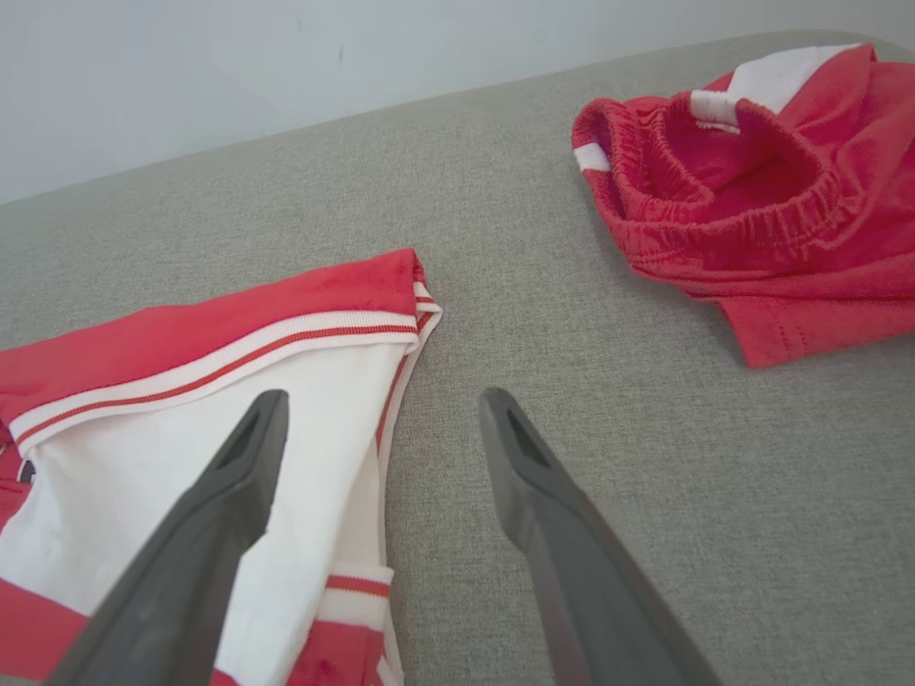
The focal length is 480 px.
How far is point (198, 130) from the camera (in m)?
0.56
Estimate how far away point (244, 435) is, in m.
0.09
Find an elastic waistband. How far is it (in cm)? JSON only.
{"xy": [752, 186], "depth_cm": 18.8}
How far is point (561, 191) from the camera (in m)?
0.25
